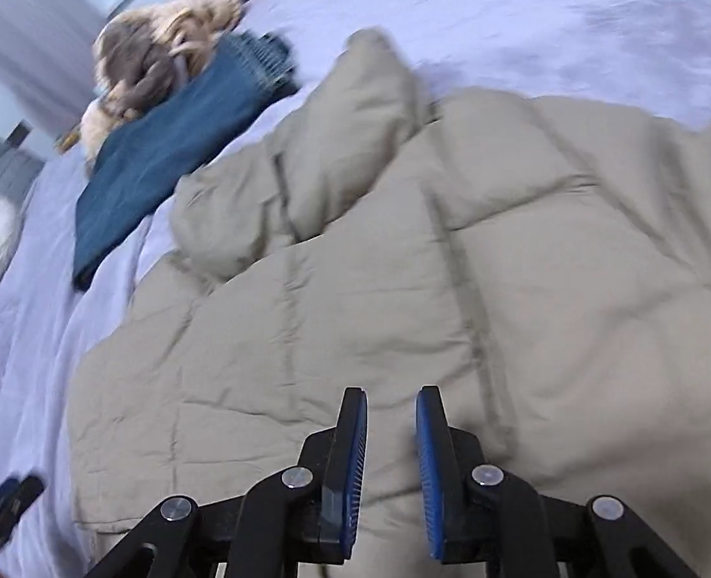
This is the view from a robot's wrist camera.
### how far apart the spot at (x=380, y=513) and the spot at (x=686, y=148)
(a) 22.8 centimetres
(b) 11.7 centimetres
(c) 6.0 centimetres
a

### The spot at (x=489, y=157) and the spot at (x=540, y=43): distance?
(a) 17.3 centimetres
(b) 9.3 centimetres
a

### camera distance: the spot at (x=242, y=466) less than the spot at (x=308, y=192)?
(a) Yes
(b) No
a

